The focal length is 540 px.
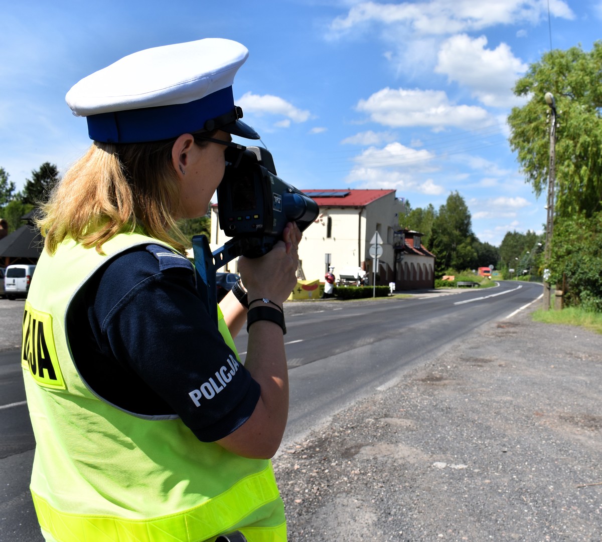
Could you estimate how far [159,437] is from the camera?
1010 millimetres

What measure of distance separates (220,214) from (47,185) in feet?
1.71

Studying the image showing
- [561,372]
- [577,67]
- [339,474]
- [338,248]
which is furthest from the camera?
[338,248]

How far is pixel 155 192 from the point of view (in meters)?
1.15

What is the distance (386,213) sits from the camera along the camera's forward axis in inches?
1757

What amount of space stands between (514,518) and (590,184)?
22335 mm

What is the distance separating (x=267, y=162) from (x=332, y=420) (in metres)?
4.41

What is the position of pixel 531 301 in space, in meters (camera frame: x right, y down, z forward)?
(13.63, 1.78, 32.03)

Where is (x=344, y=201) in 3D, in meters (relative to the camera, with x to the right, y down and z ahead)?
(3.35, -5.35, 41.78)

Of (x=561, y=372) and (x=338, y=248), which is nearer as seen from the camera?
(x=561, y=372)

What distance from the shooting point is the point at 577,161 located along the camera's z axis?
22.6 m

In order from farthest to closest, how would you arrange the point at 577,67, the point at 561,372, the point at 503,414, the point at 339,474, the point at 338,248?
the point at 338,248 > the point at 577,67 > the point at 561,372 > the point at 503,414 > the point at 339,474

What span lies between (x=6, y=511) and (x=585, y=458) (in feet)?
13.9

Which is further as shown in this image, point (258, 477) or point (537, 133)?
point (537, 133)

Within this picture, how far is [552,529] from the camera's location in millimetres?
3119

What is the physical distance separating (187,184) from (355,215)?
130ft

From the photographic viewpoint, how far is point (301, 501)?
139 inches

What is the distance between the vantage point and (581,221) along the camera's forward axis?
18.3 m

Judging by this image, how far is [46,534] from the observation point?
1.17 m

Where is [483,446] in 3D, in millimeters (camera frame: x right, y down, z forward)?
(1517, 1461, 4484)

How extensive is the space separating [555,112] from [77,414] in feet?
70.4

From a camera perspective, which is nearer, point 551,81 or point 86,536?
point 86,536

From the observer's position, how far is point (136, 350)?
3.12 ft
